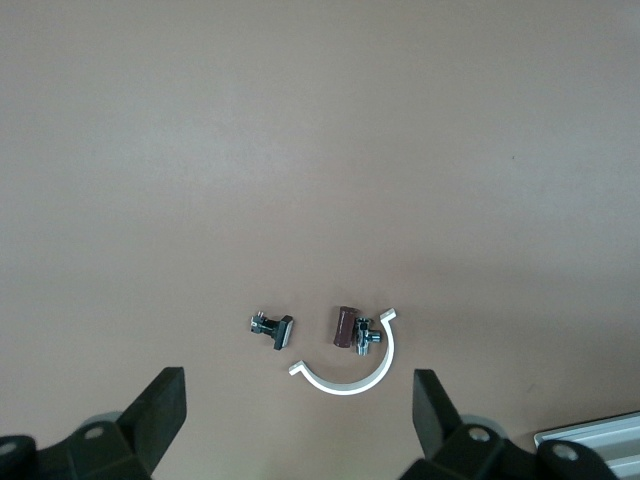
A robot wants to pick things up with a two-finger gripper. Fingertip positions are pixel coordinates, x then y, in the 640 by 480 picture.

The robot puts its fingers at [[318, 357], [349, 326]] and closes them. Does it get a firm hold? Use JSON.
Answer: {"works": false, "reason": "finger_hits_object"}

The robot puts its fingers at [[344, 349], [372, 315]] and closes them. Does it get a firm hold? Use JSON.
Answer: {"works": true}

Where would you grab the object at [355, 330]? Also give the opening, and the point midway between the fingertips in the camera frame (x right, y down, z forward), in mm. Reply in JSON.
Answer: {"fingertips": [[347, 350], [367, 311]], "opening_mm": 75, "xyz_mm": [57, 142, 638]}

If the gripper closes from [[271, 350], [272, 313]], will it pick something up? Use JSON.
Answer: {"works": true}

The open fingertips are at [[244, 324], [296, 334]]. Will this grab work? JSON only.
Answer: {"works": true}

